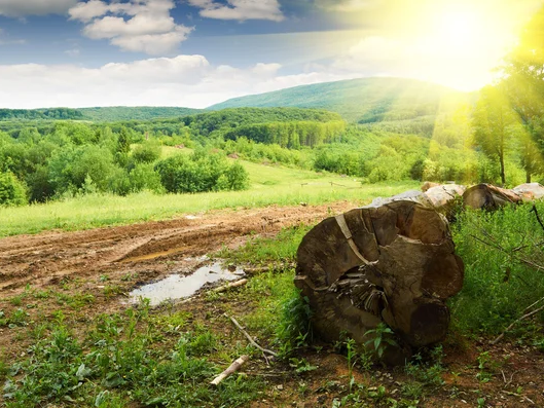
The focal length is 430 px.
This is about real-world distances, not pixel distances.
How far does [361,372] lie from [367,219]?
166cm

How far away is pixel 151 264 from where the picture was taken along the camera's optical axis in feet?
32.6

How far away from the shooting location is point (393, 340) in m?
4.51

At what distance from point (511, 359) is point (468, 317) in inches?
32.6

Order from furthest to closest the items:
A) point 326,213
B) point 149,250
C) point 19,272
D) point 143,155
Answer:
point 143,155, point 326,213, point 149,250, point 19,272

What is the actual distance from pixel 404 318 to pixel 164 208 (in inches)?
590

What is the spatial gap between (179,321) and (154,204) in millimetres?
14497

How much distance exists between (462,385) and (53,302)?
6.36m

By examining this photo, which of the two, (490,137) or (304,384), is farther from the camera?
(490,137)

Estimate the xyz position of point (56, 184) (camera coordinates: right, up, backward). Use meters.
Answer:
(-29.51, 2.67, -57.96)

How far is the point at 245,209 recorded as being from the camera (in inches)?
727

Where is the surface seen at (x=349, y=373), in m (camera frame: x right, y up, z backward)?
(0.79, -1.74, -4.42)

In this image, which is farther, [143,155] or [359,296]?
[143,155]

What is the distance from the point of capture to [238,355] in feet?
17.2

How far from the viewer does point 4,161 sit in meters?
68.6

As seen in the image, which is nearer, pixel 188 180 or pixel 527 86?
pixel 527 86

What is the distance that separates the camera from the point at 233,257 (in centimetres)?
1036

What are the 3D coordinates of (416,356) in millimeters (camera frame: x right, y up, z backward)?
(1496, -1572, -4477)

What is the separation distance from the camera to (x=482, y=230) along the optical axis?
5950mm

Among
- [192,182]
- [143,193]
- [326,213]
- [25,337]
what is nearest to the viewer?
[25,337]

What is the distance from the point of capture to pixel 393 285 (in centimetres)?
455

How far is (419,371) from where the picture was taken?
431 centimetres

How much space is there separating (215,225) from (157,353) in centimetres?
907
